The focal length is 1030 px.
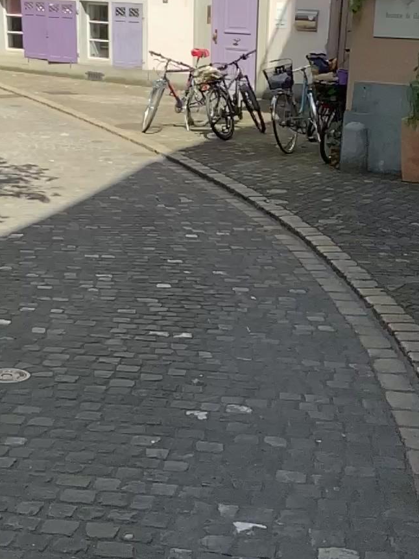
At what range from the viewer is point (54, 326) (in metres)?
4.95

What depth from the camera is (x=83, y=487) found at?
3130 mm

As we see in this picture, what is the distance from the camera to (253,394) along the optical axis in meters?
4.12

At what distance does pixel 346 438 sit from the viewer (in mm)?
3679

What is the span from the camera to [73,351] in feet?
15.0

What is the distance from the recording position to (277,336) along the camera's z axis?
197 inches
